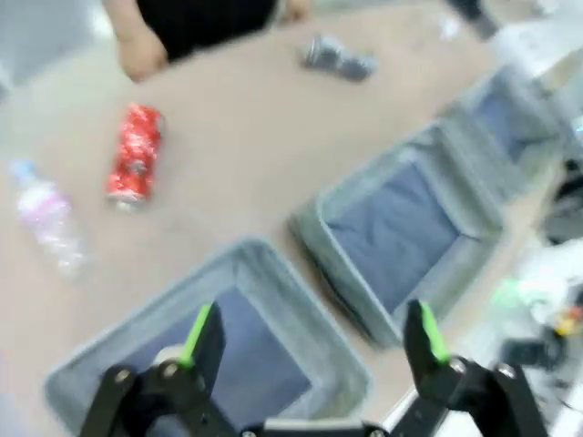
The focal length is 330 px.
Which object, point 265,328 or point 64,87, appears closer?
point 265,328

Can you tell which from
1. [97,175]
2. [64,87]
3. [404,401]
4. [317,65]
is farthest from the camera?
[64,87]

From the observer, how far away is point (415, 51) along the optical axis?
2.006 feet

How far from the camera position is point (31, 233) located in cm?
32.0

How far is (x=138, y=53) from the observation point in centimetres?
50.5

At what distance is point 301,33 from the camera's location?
1.739 feet

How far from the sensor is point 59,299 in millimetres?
312

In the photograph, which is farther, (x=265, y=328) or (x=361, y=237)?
(x=361, y=237)

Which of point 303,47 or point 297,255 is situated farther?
point 303,47

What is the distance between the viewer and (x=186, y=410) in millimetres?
79

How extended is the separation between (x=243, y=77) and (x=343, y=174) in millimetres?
213

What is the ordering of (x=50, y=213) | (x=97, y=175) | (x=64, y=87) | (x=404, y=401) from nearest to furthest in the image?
(x=50, y=213) → (x=97, y=175) → (x=404, y=401) → (x=64, y=87)

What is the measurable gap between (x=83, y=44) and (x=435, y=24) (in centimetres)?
165.2

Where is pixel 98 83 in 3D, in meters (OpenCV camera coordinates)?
(-0.908, -0.657, 1.253)

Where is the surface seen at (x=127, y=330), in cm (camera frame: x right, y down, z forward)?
(-18.1, 11.7, 31.7)

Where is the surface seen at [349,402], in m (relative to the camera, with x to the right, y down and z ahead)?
(0.061, 0.197, 0.324)

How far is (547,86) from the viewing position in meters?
1.205

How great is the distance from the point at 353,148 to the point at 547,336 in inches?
31.69

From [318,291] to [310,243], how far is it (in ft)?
0.230

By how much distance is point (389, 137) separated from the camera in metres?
0.517

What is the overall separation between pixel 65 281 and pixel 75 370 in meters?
0.107

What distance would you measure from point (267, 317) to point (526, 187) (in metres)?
0.515

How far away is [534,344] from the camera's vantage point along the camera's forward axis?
59.8 centimetres
